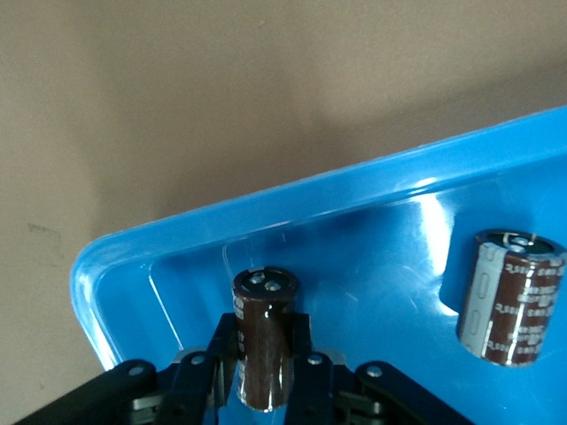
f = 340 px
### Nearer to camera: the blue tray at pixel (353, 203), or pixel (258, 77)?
Going with the blue tray at pixel (353, 203).

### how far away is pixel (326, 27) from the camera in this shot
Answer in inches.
I'd estimate 5.2 inches.

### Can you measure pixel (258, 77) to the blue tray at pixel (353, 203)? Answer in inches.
About 2.7 inches, straight-line.

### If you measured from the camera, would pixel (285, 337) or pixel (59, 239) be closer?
Looks like pixel (285, 337).

